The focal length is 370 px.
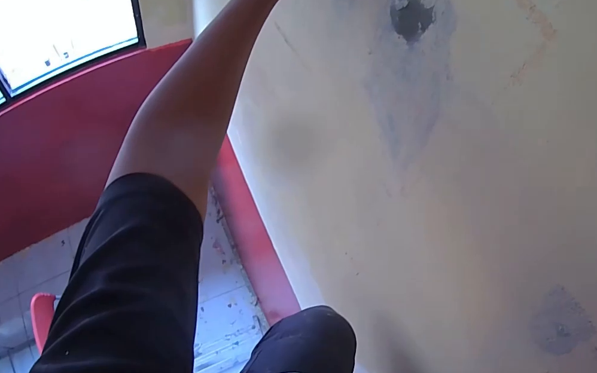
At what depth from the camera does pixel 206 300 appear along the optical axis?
2.367 metres

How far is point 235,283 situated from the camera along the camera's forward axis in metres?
2.377

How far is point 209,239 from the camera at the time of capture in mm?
2621

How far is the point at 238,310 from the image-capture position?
2.306 meters

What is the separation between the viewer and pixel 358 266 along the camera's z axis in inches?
23.09

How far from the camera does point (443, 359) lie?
0.404 metres

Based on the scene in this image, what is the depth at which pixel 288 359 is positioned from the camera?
457 mm

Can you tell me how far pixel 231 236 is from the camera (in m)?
2.568

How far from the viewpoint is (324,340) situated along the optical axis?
48.6cm

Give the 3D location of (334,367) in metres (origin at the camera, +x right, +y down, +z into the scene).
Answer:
(0.049, 0.261, 0.484)
